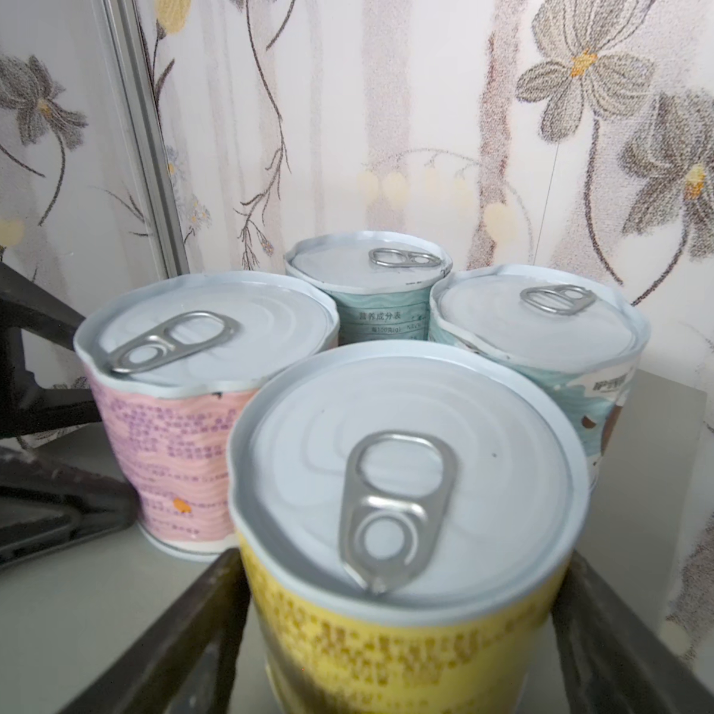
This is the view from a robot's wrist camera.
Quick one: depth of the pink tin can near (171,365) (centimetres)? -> Looks like 10.8 centimeters.
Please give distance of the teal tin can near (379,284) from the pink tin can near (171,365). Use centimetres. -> My estimate is 8.0 centimeters.
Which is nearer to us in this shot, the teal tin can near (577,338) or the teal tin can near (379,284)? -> The teal tin can near (577,338) is closest.
